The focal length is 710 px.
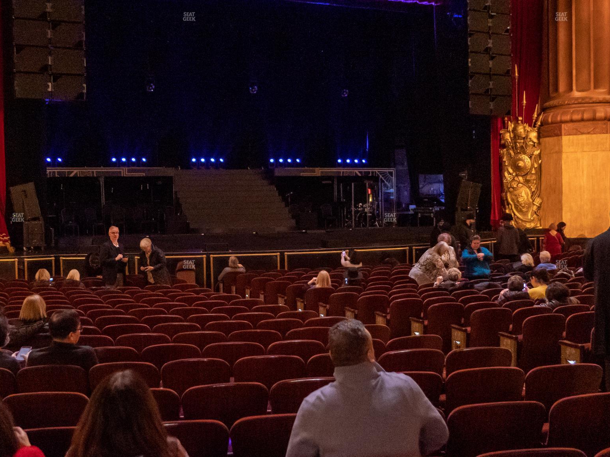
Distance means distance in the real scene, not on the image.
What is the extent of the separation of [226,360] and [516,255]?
10.2 metres

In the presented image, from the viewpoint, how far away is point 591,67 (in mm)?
17336

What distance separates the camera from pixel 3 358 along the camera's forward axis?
4.46 metres

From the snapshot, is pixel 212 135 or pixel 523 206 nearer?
pixel 523 206

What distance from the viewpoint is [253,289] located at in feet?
36.5

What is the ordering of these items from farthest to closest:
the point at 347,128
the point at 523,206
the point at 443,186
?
the point at 347,128, the point at 443,186, the point at 523,206

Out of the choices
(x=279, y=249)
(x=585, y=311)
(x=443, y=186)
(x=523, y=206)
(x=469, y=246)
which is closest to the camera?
(x=585, y=311)

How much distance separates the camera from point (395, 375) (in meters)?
2.77

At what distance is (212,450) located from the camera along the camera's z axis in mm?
3099

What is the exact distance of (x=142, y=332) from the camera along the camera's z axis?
6078 mm

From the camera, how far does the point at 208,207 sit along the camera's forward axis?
72.0ft

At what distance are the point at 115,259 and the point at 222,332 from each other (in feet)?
17.2

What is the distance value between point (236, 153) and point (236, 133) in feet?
2.36

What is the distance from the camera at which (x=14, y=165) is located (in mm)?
15953

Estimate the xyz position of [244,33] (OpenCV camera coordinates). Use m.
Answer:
(-2.09, -6.71, 24.43)

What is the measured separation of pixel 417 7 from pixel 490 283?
14.2m

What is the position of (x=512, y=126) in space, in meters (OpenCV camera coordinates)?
(5.31, -2.61, 18.43)

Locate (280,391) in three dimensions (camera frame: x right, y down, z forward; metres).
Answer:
(-0.13, 0.86, 3.78)

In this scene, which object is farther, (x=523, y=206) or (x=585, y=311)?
(x=523, y=206)

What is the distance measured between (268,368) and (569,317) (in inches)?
116

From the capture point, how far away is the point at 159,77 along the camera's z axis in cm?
2422

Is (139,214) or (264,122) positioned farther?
(264,122)

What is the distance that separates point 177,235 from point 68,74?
5.02m
